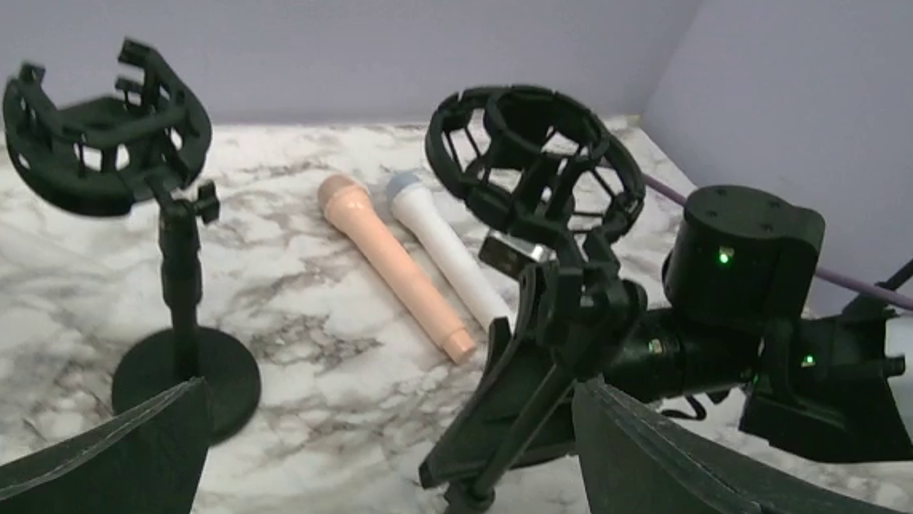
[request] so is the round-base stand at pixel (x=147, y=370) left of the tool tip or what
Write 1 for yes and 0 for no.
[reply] 1
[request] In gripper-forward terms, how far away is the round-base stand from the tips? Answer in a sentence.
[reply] Counting only the direction the gripper points, the round-base stand is ahead of the jaw tips by 19.1 cm.
